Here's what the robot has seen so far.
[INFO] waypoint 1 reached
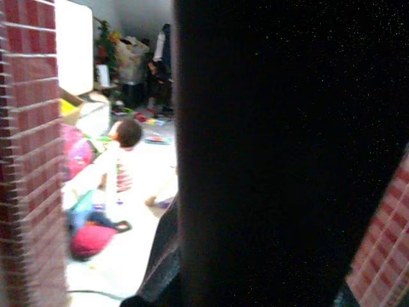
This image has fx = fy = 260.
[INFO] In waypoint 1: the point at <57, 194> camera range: 0.67 meters
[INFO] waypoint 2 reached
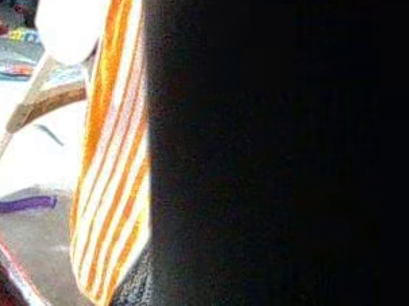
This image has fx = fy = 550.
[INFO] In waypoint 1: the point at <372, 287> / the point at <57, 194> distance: 0.84 meters
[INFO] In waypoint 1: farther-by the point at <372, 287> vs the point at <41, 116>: 0.11 meters
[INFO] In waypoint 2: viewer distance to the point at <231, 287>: 0.07 meters
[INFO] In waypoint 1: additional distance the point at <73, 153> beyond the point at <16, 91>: 0.38 meters
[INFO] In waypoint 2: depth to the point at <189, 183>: 0.07 meters
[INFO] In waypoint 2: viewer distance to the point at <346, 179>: 0.06 meters
